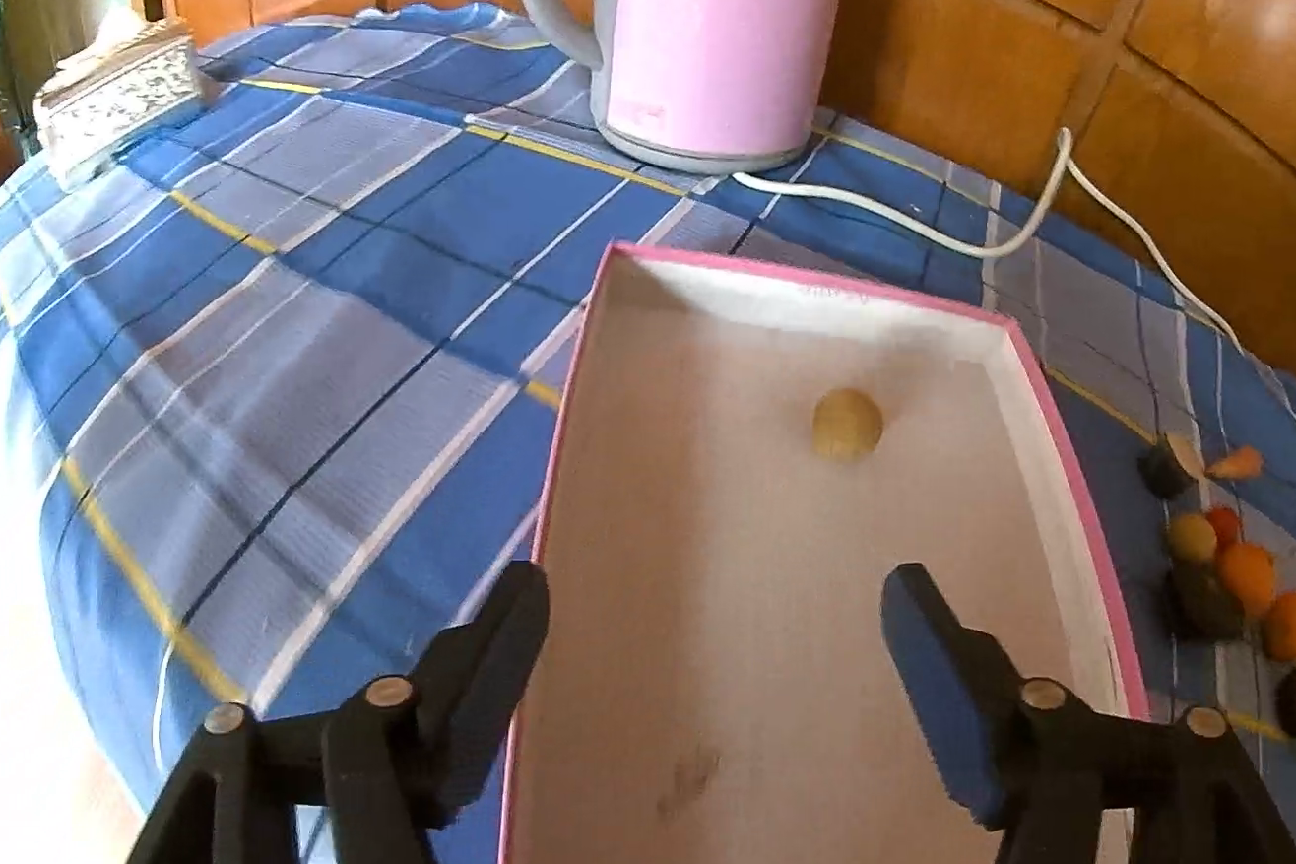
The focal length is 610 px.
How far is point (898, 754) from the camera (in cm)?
15.6
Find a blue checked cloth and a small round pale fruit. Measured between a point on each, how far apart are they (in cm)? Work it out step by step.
Blue checked cloth: pixel (277, 356), depth ≈ 21.1 cm
Small round pale fruit: pixel (846, 422), depth ≈ 21.8 cm
Difference across the image ≈ 23.8 cm
Depth difference = 21.8 - 21.1 = 0.7 cm
Straight-line distance = √(difference across the image² + depth difference²) = √(23.8² + 0.7²) = 23.8 cm
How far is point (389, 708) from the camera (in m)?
0.065
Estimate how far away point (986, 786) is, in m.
0.060
